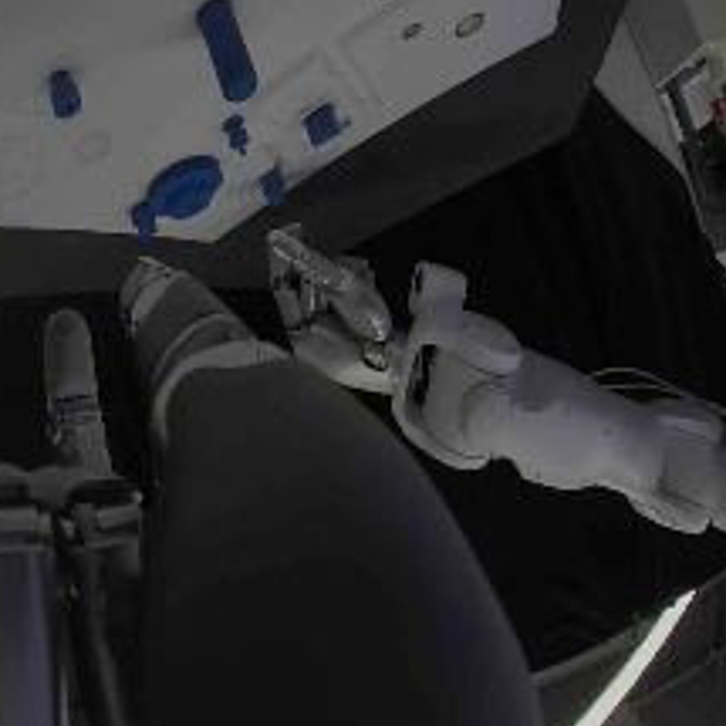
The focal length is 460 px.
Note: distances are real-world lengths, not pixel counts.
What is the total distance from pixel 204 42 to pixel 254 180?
0.719 feet

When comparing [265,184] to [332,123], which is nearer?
[332,123]

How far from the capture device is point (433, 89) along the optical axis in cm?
39.1

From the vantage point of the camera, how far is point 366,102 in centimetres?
35.8

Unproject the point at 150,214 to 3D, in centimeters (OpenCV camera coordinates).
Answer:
(-16.1, -9.9, 32.5)

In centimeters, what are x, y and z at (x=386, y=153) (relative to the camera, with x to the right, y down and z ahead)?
(3.4, -18.3, 50.2)

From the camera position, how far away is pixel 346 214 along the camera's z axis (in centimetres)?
66.4

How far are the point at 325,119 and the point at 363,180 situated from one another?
9.11 inches

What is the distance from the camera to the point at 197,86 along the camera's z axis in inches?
9.39

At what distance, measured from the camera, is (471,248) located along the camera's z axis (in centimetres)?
124.2

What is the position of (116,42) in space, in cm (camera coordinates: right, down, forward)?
(-9.6, -11.6, 16.0)

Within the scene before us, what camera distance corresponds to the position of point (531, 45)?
389mm

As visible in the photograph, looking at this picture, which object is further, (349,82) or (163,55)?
(349,82)

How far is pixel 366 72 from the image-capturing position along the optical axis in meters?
0.309

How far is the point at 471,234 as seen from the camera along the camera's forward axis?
4.062ft

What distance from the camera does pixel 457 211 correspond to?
1230 mm

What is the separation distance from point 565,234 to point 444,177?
74.7 cm

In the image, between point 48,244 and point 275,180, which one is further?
point 275,180

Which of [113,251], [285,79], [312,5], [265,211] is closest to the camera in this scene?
[312,5]

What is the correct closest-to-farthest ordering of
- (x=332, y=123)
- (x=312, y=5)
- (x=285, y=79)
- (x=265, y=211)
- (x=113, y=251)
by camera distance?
1. (x=312, y=5)
2. (x=285, y=79)
3. (x=332, y=123)
4. (x=113, y=251)
5. (x=265, y=211)

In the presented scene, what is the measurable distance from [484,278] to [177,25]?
1.152 metres

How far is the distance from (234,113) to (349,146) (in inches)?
6.60
